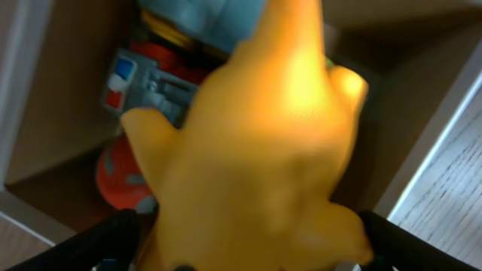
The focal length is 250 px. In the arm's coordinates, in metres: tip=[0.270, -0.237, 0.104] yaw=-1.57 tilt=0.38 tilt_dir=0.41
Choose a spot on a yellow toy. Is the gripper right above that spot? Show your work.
Yellow toy: pixel (243, 172)
Spot straight below the gripper: (240, 222)
Error right in the image ≈ 0.004 m
Error up in the image ≈ 0.025 m
Image right, in the arm's axes = (cos(yaw), sin(yaw)) = (cos(-1.57), sin(-1.57)) = (0.001, -1.000)
Image up, in the arm's axes = (-sin(yaw), cos(yaw)) = (1.000, 0.001)
Move = error right × image right + error up × image up = 0.004 × (0.001, -1.000) + 0.025 × (1.000, 0.001) = (0.025, -0.004) m
Goal = tip + move = (0.270, -0.237) + (0.025, -0.004) = (0.295, -0.241) m
Length of the move = √(0.025² + (-0.004)²) = 0.025 m
Lined up (within 0.02 m)? 0.025 ≥ 0.02, so no
